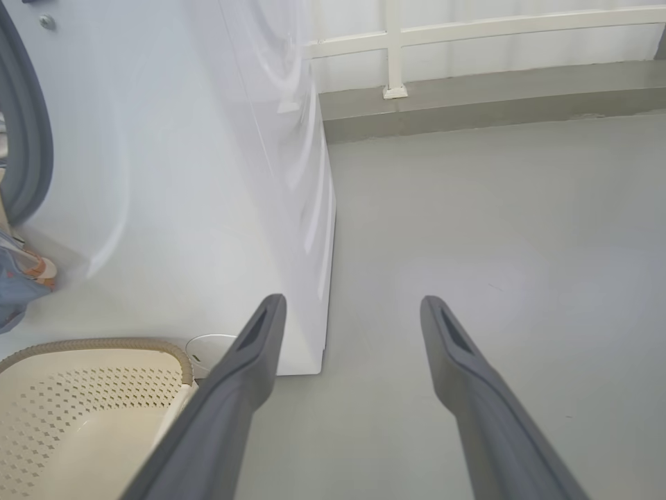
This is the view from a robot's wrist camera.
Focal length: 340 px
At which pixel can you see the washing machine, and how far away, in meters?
<176, 174>, 0.235 m
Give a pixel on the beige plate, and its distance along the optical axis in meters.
I don't see any beige plate in this image.
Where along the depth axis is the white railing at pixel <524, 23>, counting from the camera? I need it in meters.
0.754 m
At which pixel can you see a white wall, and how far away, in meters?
<558, 53>, 0.850 m
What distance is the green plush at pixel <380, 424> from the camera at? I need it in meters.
I don't see the green plush anywhere in the frame.
